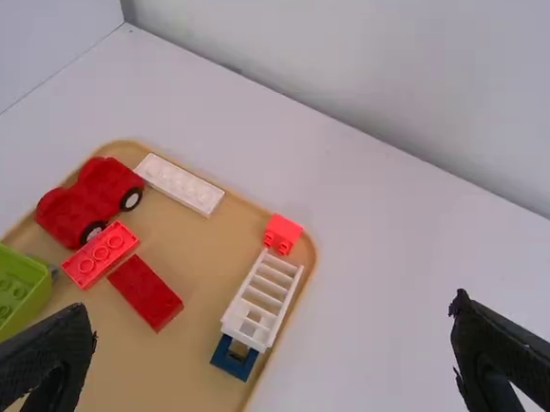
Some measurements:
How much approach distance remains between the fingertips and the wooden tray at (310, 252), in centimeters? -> Roughly 24.1 cm ahead of the tips.
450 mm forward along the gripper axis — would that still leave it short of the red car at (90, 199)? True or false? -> False
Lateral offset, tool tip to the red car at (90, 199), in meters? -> Maybe 0.174 m left.
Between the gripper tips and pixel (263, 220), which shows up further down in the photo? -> The gripper tips are further down in the photo.
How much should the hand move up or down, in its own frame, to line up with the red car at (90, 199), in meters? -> Shift 0.094 m down.
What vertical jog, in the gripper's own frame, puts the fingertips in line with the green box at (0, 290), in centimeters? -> Go 14.0 cm down.
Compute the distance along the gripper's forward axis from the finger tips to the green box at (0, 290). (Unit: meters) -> 0.167 m more.
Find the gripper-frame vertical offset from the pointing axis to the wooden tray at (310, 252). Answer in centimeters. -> Move the gripper 15.2 cm down.
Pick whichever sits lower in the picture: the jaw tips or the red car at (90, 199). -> The jaw tips are lower in the picture.
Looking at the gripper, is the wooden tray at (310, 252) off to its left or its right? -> Going by the photo, right.
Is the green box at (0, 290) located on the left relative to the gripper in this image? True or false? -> True
